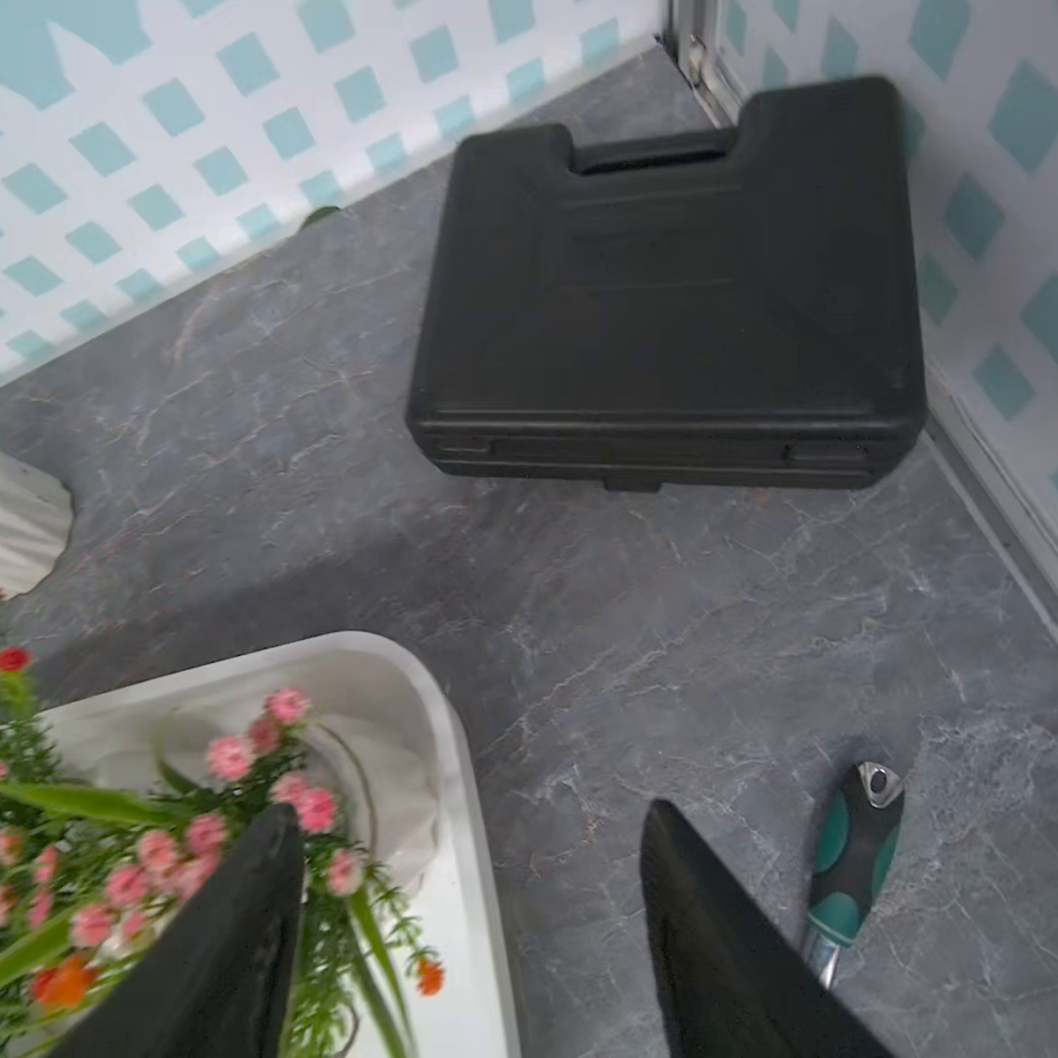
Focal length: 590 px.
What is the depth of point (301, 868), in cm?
9.7
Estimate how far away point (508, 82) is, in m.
0.458
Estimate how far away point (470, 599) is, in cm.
32.8
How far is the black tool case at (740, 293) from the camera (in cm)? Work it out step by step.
Real size ≈ 22.3 cm
Edge pixels: (423, 321), (913, 278)
Apparent size = √((913 − 423)² + (321 − 278)²) = 492 px
Depth = focal length × real size ÷ apparent size = 590 × 22.3 ÷ 492 = 26.7 cm
